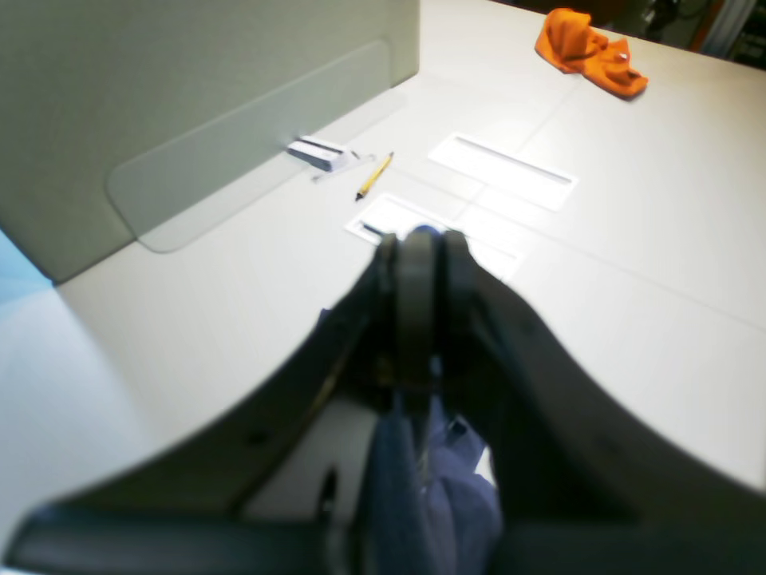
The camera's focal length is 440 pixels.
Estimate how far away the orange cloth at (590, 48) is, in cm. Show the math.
Actual span ≈ 22.2 cm
Endpoints: (543, 28), (635, 69)
Span in the image = √((635 - 543)² + (69 - 28)²) = 101 px
Depth = focal length · actual span / span in the image = 440 · 22.2 / 101 = 96.7 cm
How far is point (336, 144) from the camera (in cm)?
71.2
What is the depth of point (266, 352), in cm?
49.0
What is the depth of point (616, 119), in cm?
82.1
